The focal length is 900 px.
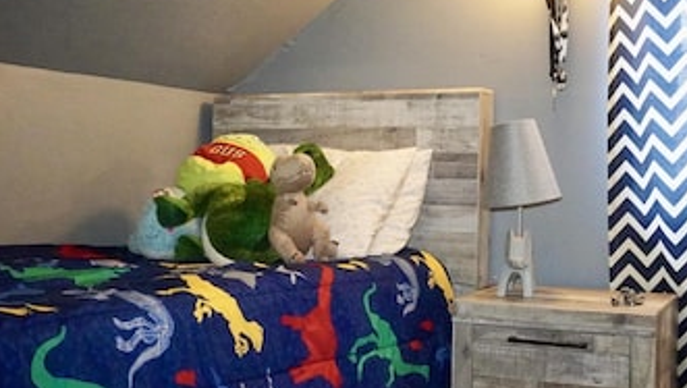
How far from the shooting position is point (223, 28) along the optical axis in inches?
119

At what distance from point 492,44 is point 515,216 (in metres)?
0.57

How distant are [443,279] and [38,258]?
111cm

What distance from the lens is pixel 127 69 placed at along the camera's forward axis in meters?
2.97

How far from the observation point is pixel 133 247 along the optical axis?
2.60 m

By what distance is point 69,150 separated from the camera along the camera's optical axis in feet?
9.29

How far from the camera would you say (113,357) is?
1548 mm

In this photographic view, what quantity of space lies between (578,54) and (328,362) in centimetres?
131

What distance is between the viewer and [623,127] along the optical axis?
2589 mm

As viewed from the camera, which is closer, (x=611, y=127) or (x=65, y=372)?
(x=65, y=372)

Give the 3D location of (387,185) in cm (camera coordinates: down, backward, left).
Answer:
(-2, -271, -13)

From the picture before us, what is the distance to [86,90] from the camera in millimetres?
2876

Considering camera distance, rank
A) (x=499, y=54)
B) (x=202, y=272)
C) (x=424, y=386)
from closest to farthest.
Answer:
(x=202, y=272), (x=424, y=386), (x=499, y=54)

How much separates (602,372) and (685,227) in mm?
592

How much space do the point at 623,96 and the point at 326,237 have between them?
975 millimetres

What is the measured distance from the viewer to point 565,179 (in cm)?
274

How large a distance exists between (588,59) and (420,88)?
583mm

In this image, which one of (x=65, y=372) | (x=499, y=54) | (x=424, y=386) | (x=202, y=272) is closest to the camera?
(x=65, y=372)

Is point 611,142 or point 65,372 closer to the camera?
point 65,372

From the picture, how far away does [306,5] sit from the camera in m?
3.14

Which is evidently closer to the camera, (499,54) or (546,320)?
(546,320)

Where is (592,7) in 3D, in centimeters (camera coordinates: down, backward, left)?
(-58, -272, -77)

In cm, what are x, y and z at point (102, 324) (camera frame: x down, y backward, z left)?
(22, -156, 41)
